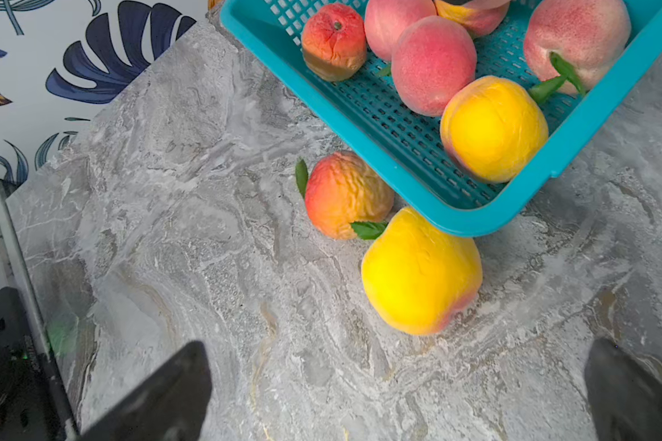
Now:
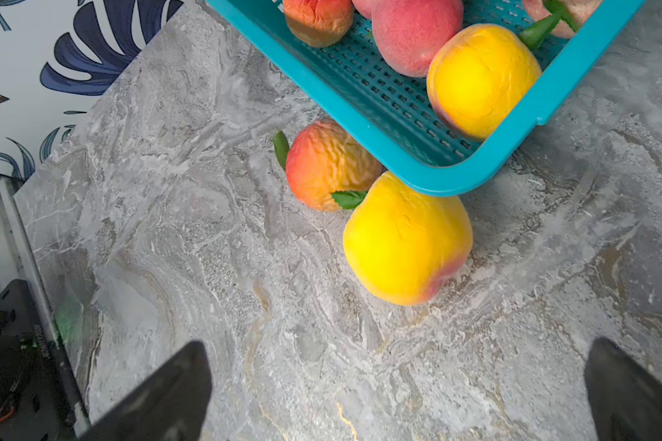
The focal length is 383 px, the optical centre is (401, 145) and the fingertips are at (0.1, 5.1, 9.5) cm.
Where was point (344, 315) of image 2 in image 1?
[352, 342]
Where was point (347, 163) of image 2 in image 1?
[365, 195]
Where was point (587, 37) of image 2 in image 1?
[595, 101]
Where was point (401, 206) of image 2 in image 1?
[421, 241]
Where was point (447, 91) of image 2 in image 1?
[462, 135]
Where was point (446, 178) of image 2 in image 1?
[468, 220]
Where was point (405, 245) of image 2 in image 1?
[423, 278]
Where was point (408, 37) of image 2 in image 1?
[425, 80]
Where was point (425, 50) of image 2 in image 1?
[439, 93]
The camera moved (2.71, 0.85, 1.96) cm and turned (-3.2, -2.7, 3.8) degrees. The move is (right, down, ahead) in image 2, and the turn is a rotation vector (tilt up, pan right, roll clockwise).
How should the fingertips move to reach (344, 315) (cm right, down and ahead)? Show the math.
Same point in image 1: (352, 342)
Lens distortion: small
Without the rotation = (352, 342) rotated by (3.2, 2.7, -3.8) degrees = (383, 317)
Shift in x = 383 - 344 = 39 px
Pixels from centre = 383 - 401 = -18 px
Depth = (focal length * move right - pixels from centre * move ahead) / shift = (383 * 2.71 - (-18) * 1.96) / 39 = (1037.93 - (-35.28)) / 39 = 1073.21 / 39 = 27.5 cm
Right of the camera: about -4.1 cm
Down from the camera: about 11.4 cm
Offset = (right, down, depth) - fingertips = (-4.1, 11.4, 27.5) - (0.1, 5.1, 9.5) = (-4.2, 6.3, 18.0) cm
Would the fingertips close on that exact spot? no
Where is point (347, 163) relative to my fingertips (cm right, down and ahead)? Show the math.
Same point in image 1: (365, 195)
Lens distortion: small
Without the rotation = (365, 195) rotated by (3.2, 2.7, -3.8) degrees = (386, 175)
Shift in x = 386 - 347 = 39 px
Pixels from centre = 386 - 401 = -15 px
Depth = (focal length * move right - pixels from centre * move ahead) / shift = (383 * 2.71 - (-15) * 1.96) / 39 = (1037.93 - (-29.4)) / 39 = 1067.33 / 39 = 27.4 cm
Right of the camera = (x - centre x) * depth / focal length = (347 - 401) * 27.4 / 383 = -3.9 cm
Down from the camera = (y - centre y) * depth / focal length = (163 - 145) * 27.4 / 383 = 1.3 cm
Offset = (right, down, depth) - fingertips = (-3.9, 1.3, 27.4) - (0.1, 5.1, 9.5) = (-4.0, -3.8, 17.9) cm
Would the fingertips close on that exact spot? no
